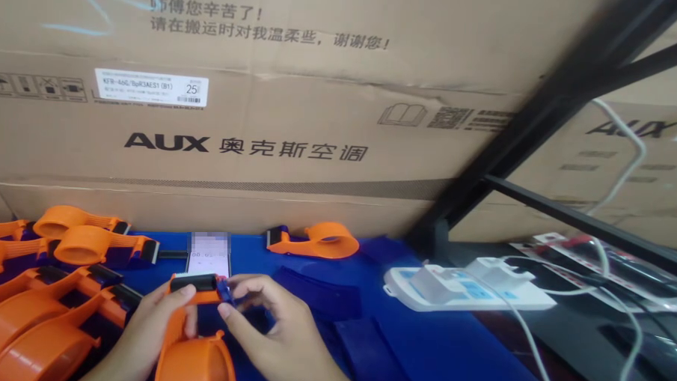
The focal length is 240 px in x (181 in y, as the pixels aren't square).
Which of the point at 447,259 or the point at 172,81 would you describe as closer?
the point at 172,81

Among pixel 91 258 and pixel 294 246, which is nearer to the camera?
pixel 91 258

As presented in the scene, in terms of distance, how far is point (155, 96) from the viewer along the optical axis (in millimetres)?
237

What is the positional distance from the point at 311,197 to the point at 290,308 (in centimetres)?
26.5

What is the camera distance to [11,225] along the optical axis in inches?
9.86

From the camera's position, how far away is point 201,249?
0.414 metres

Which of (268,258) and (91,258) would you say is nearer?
(91,258)

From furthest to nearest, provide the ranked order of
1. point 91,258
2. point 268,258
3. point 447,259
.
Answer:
point 447,259 > point 268,258 > point 91,258

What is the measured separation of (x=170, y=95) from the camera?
24.5 centimetres

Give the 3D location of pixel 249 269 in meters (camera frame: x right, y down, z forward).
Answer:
(-0.145, 0.186, 0.421)

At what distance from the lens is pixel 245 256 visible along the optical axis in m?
0.440

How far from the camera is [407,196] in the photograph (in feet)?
1.890

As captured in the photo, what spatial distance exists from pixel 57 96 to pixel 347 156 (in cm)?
44.9

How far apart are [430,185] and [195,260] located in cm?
47.0

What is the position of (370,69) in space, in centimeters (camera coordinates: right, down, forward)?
(4.3, -20.7, 34.3)

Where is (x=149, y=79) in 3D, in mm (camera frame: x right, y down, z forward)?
(-216, -183, 219)

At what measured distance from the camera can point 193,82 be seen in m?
0.247

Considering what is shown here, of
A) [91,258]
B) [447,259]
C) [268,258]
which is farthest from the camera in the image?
[447,259]

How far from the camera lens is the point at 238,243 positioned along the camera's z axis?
46.2 cm

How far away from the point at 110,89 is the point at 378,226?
60.8 cm

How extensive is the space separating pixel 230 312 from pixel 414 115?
1.378 ft

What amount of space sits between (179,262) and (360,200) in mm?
373

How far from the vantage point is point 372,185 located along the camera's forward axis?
0.518 m
